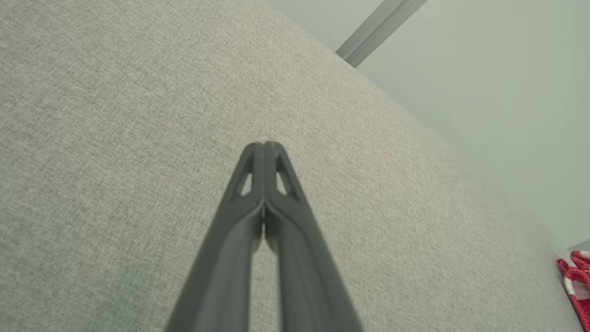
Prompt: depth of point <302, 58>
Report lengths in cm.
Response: 33.0 cm

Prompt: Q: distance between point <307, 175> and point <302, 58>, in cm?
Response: 15.1 cm

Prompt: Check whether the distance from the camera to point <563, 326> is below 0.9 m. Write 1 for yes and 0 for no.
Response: 1

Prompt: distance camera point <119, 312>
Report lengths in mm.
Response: 127 mm

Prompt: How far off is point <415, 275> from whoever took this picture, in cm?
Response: 25.2 cm

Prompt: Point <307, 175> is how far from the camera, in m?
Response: 0.232 m

